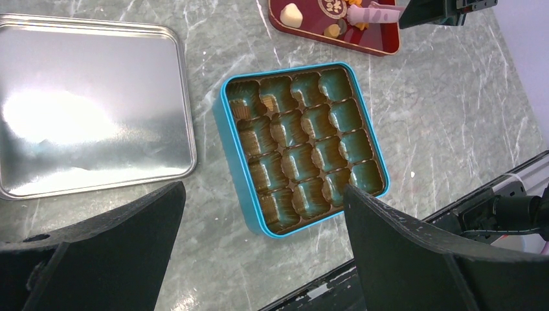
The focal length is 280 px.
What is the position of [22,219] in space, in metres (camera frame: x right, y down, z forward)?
(-0.237, 0.059, 0.261)

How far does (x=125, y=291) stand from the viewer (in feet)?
0.299

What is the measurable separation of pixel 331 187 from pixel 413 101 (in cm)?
25.0

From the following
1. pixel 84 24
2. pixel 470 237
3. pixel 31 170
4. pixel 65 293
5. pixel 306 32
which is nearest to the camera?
pixel 65 293

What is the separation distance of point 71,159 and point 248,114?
7.67 inches

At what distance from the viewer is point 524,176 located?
572 mm

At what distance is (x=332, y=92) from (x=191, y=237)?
255mm

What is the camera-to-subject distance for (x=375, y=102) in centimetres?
45.5

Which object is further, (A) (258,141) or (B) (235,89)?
(A) (258,141)

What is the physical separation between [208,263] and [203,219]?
0.050m

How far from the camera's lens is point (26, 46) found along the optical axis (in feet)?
0.939

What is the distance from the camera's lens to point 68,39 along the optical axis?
30.2 centimetres

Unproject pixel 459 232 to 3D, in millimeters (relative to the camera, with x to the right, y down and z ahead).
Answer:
(316, 127, 471)

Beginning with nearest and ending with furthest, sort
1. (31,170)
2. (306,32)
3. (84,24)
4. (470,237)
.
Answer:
(31,170), (84,24), (306,32), (470,237)

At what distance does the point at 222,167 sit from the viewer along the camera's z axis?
13.42 inches

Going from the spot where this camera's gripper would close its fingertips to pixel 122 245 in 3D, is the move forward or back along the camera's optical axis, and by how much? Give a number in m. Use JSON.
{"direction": "back", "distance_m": 0.060}

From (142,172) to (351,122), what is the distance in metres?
0.265

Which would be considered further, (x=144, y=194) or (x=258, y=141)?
(x=258, y=141)

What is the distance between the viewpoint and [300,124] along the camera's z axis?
35.9cm

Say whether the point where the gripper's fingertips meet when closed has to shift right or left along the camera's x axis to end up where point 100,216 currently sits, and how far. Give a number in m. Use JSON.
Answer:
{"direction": "left", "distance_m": 0.053}

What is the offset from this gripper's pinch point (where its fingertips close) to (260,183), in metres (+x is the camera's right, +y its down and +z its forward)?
(-0.010, 0.014, 0.198)

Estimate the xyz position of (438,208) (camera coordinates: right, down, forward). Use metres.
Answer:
(0.277, 0.085, 0.465)

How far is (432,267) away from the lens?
66 millimetres

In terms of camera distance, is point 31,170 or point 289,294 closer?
point 31,170

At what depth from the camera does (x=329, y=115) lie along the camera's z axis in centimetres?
37.0

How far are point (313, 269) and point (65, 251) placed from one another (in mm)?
336

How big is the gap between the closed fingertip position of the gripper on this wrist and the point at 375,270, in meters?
0.068
